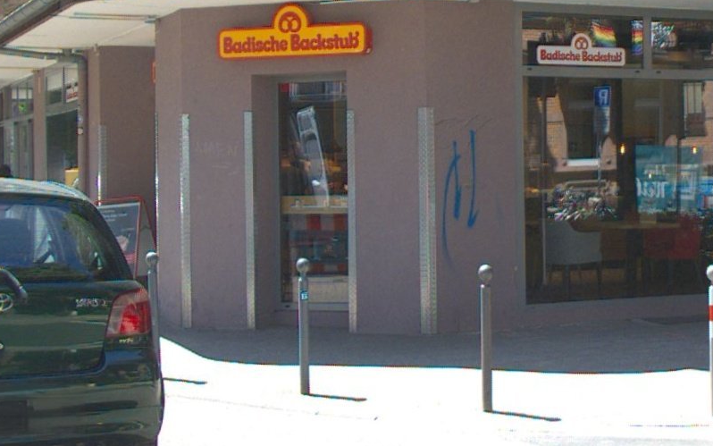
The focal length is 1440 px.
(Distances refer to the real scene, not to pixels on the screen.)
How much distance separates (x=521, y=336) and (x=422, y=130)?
2.08 metres

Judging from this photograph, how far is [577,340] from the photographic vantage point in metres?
12.7

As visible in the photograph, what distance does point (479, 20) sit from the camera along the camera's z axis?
13682mm

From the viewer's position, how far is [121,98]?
1823 centimetres

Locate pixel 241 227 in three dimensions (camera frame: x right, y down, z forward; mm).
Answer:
(-1121, 40, 14386)

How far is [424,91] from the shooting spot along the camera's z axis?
1347 cm

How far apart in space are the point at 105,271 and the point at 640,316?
27.6 ft

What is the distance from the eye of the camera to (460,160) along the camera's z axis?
1363 cm

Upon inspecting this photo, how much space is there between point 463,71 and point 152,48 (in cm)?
561

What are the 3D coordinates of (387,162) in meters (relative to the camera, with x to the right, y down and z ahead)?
(0.29, -0.55, 13.64)

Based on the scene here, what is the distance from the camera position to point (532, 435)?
351 inches

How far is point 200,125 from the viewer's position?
1450 centimetres

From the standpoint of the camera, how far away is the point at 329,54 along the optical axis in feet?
45.1

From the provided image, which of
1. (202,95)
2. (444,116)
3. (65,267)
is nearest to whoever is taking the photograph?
(65,267)

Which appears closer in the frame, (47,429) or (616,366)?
(47,429)

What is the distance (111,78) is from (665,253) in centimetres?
737

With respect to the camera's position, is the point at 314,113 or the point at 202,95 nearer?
the point at 202,95

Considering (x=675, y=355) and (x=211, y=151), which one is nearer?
(x=675, y=355)

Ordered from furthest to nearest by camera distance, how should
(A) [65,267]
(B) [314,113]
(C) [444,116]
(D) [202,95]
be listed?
(B) [314,113] → (D) [202,95] → (C) [444,116] → (A) [65,267]

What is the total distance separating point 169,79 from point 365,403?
19.8 ft

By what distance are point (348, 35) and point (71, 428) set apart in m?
7.72

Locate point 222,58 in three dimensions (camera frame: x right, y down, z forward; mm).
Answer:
(-1317, -1545, 14369)

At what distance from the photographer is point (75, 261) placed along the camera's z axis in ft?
25.2
